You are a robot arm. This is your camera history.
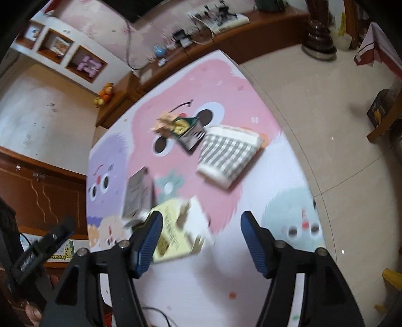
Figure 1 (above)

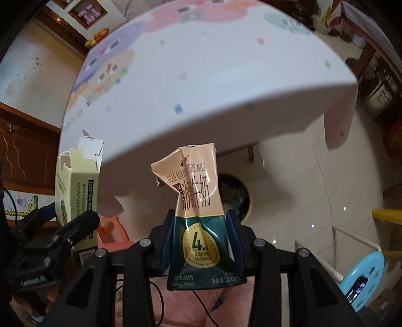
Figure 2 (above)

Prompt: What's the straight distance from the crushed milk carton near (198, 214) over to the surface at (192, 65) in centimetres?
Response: Going straight from the crushed milk carton near (198, 214) to the surface at (192, 65) covers 21.5 cm.

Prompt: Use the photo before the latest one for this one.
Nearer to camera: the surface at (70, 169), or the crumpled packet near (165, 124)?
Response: Looking at the surface at (70, 169) and the crumpled packet near (165, 124), what sits nearer the lens is the crumpled packet near (165, 124).

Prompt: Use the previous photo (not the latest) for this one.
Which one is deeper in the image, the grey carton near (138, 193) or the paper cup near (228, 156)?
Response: Of the paper cup near (228, 156) and the grey carton near (138, 193), the more remote from the camera is the grey carton.

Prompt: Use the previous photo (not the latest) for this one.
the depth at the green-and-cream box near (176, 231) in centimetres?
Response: Along the camera's viewing axis, the green-and-cream box near (176, 231) is 21.5 cm out.

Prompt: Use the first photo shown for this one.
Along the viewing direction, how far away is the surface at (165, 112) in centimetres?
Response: Relative to the camera, the surface at (165, 112) sits at a depth of 28.4 cm.

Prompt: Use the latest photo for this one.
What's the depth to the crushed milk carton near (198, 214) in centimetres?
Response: Measured from the camera, the crushed milk carton near (198, 214) is 9.7 cm away.

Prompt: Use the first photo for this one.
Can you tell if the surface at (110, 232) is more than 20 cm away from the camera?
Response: yes

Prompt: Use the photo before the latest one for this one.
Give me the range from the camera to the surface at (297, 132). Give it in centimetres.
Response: Looking through the camera, the surface at (297, 132) is about 77.5 cm away.

